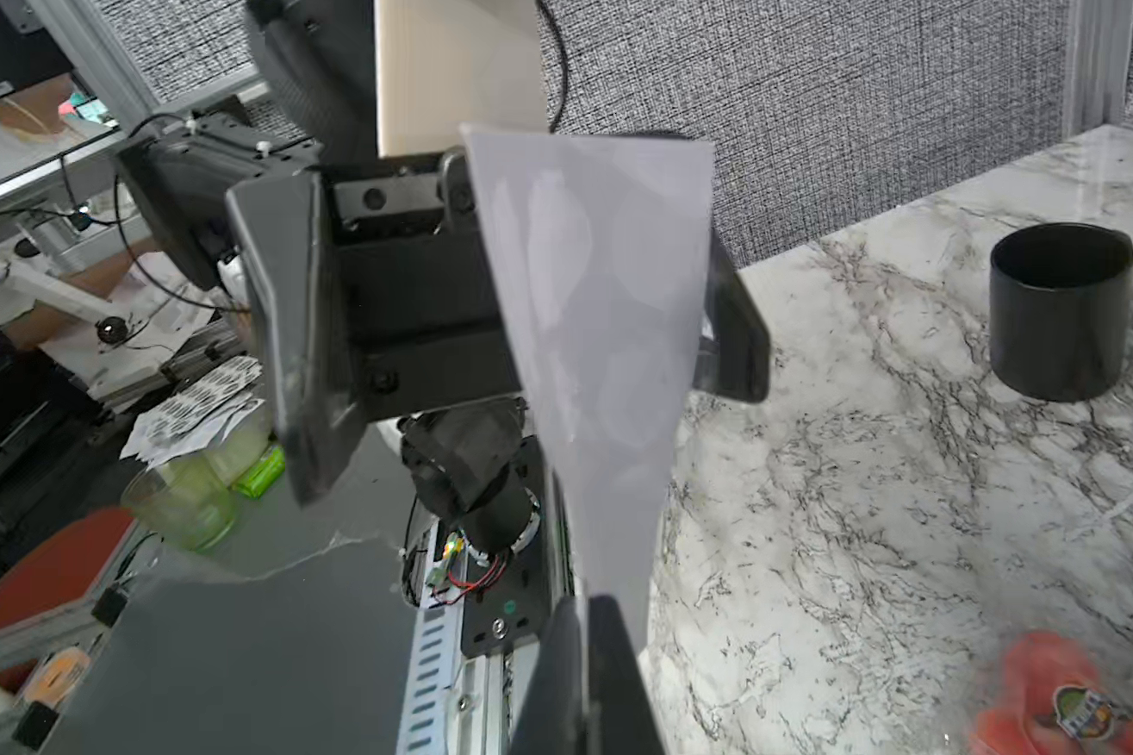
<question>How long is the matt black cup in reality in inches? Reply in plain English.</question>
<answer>The overall length of the matt black cup works out to 5.0 inches.</answer>
